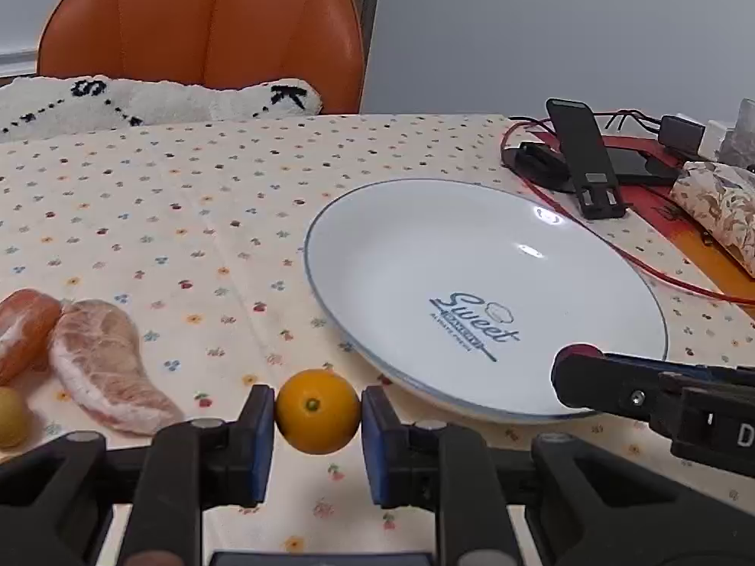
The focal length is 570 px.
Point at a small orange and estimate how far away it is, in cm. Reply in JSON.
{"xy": [317, 412], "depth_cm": 14.2}
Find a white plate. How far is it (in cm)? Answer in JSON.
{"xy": [481, 289], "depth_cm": 34.3}
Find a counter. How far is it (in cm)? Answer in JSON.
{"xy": [145, 213], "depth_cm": 37.7}
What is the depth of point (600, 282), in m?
0.331
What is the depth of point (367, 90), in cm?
190.8
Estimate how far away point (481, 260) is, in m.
0.362
